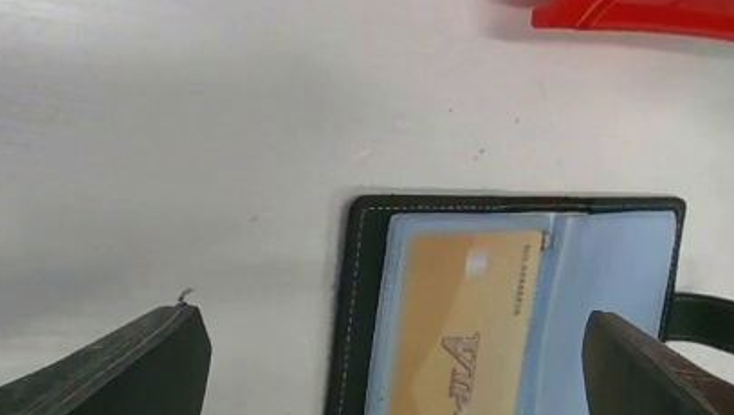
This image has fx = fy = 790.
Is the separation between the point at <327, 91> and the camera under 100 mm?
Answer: No.
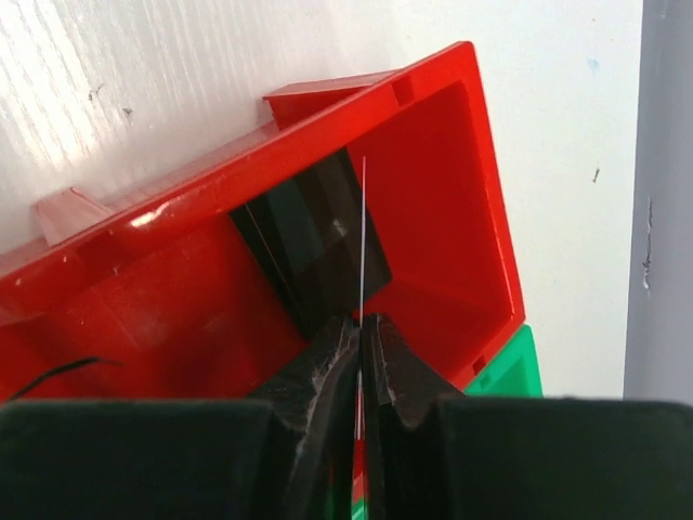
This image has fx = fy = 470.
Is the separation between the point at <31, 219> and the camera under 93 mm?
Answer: No.
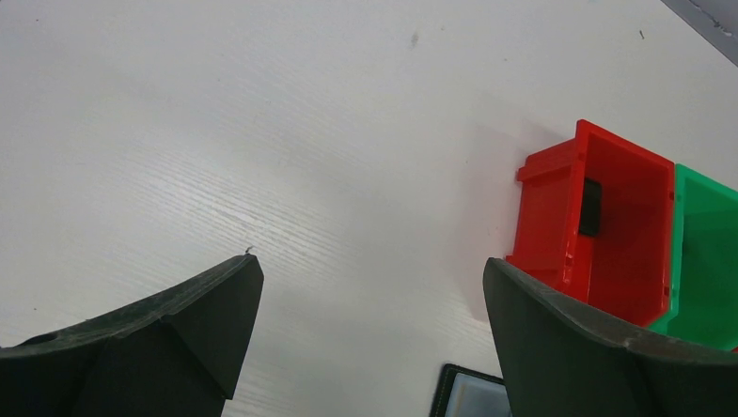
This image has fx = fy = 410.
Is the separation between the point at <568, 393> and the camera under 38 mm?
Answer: No.
